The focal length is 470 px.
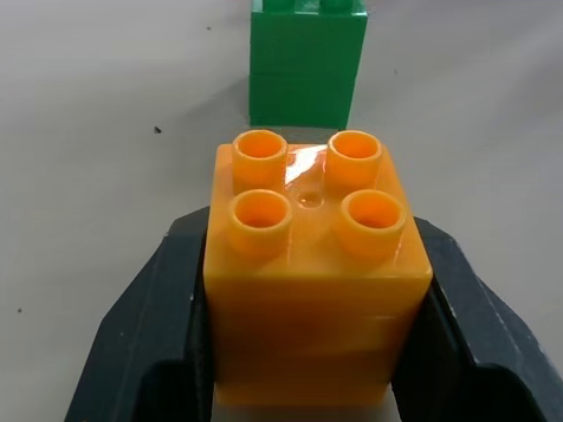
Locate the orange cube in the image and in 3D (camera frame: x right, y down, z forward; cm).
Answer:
(315, 264), at (0.5, 0.7, 6.7)

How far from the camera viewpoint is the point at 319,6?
0.13 m

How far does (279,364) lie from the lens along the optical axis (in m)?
0.08

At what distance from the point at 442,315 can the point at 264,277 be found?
0.082 feet

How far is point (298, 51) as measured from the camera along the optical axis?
0.14 m

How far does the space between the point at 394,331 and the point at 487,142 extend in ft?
0.34

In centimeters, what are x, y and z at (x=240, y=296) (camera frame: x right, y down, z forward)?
(-0.6, 1.2, 6.7)

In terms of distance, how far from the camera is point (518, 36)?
0.665 ft

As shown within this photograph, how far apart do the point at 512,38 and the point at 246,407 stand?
0.638ft

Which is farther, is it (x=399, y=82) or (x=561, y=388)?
(x=399, y=82)

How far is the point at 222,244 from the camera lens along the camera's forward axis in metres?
0.07

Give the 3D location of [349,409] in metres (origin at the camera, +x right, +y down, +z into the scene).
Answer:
(0.011, 0.033, 0.078)

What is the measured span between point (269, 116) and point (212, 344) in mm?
95

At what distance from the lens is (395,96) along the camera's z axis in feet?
0.56

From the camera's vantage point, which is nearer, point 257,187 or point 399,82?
point 257,187

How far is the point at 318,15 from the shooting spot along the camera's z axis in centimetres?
12.8

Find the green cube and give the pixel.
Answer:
(308,44)

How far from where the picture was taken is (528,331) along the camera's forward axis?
0.207 ft
